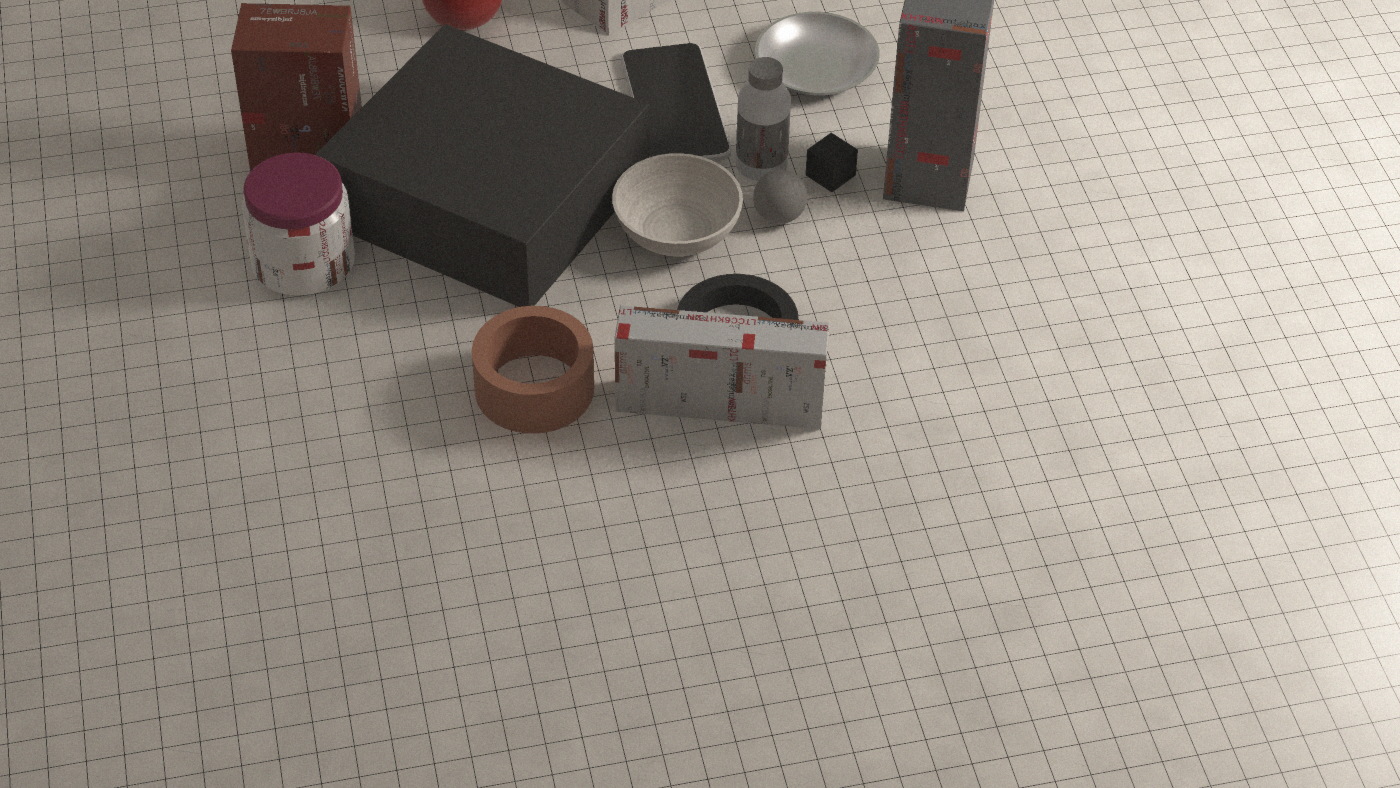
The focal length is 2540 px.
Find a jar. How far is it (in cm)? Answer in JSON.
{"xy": [298, 224], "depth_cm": 212.8}
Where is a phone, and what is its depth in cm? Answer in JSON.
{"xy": [677, 100], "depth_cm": 235.7}
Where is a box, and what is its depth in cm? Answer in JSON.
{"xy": [936, 101], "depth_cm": 218.6}
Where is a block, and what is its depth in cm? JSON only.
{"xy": [831, 162], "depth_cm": 226.8}
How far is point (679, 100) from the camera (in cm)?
235.7
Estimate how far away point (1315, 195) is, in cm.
229.6
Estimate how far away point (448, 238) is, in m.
2.17
